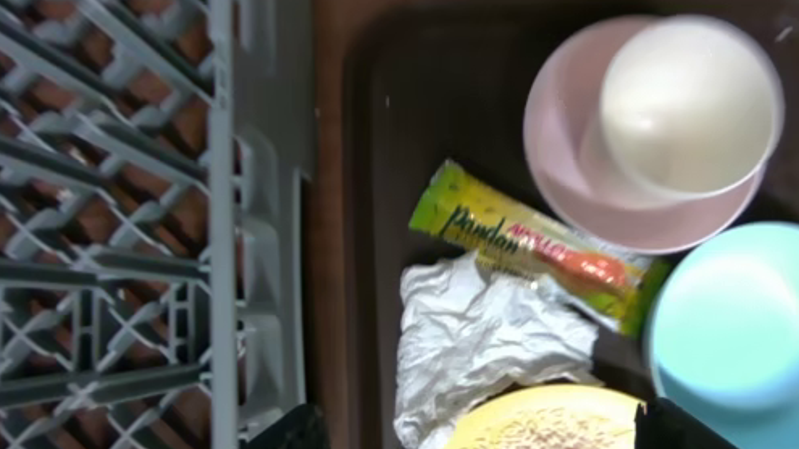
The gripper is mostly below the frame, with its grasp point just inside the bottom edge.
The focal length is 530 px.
so is the pink saucer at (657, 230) left of the tool tip or what
Nope
tcp to the pink saucer along the approach axis, how far
Reply in plain English.
Moving straight along its axis, the tool tip reaches the level of the pink saucer after 0.158 m.
